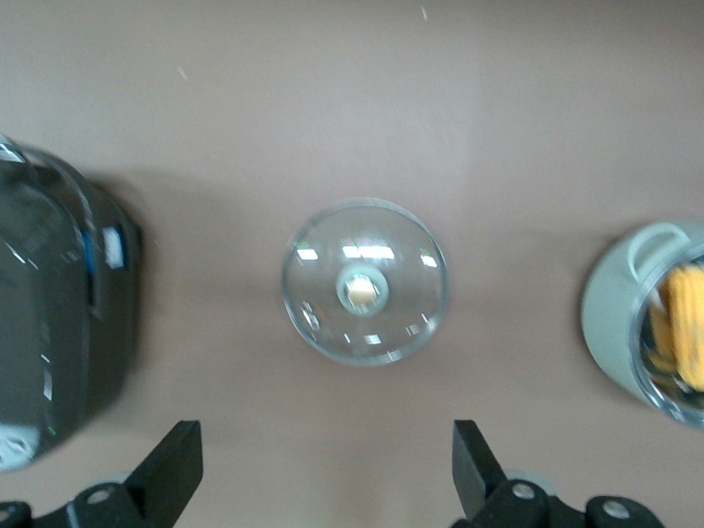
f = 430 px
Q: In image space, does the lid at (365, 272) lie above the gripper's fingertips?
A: yes
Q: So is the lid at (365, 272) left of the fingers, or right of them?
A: right
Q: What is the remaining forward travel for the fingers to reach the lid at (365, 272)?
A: 42.2 cm
